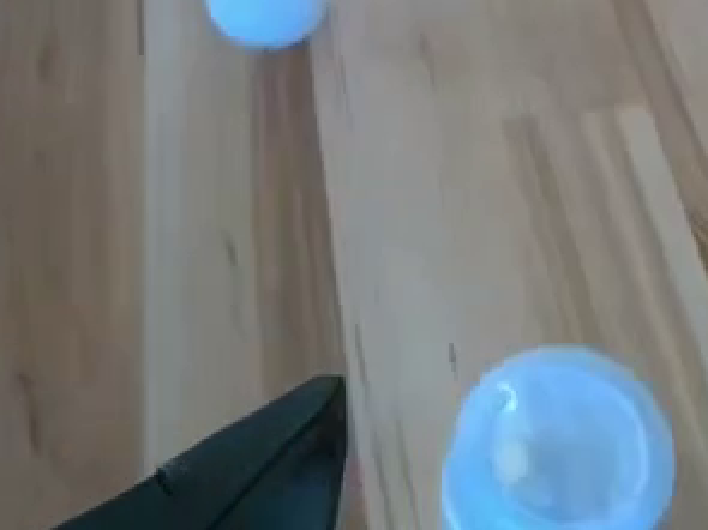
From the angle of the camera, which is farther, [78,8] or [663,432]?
[78,8]

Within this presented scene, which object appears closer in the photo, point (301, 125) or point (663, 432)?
point (663, 432)

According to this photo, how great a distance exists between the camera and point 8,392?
18.4 centimetres

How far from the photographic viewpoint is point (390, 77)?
0.214 metres

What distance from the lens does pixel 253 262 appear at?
0.193 meters

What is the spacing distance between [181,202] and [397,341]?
6.5 centimetres

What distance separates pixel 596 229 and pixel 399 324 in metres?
0.055

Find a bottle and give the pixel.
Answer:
(550,473)

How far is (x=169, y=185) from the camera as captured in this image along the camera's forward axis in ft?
0.672

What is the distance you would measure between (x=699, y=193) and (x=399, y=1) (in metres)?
0.102

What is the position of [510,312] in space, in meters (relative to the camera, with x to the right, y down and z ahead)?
(0.037, 0.011, 0.180)

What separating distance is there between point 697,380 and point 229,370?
10.6 centimetres

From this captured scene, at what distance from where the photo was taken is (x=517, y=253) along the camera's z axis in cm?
18.7

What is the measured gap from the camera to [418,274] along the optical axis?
18.7 centimetres

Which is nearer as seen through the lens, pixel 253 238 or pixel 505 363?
pixel 505 363

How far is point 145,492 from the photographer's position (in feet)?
0.240

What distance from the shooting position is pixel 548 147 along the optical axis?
0.656 feet

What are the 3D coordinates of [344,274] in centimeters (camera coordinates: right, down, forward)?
(-0.1, 0.2, 18.9)
